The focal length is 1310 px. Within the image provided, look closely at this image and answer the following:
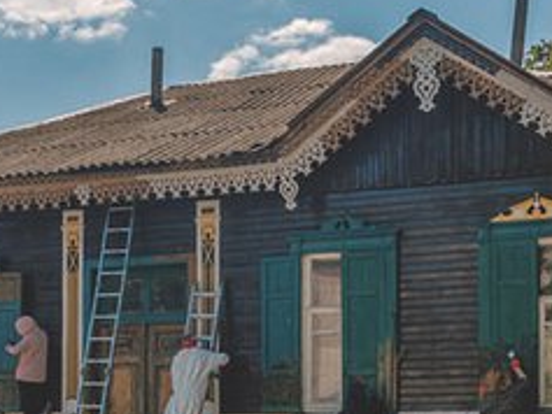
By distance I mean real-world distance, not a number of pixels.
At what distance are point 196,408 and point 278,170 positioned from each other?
3016 millimetres

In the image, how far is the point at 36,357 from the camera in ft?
55.9

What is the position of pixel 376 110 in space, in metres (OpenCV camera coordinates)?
(1.17, -1.13, 15.78)

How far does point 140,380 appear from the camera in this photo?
17001mm

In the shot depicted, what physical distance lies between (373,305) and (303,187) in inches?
68.3

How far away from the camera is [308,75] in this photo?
2116 centimetres

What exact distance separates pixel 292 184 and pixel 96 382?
370cm

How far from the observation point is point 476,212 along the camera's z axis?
15352 mm

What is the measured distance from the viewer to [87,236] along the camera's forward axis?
57.2ft

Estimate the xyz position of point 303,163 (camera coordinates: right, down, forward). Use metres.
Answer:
(0.33, -0.51, 15.88)

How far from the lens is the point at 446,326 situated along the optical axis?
605 inches

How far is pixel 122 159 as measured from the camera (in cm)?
1683

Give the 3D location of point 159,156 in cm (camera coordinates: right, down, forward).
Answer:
(-148, -64, 1667)

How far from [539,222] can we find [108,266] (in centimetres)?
561

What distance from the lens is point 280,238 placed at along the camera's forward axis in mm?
16311

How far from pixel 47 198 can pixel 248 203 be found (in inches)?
108

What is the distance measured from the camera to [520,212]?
15115 millimetres

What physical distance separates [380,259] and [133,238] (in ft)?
11.4
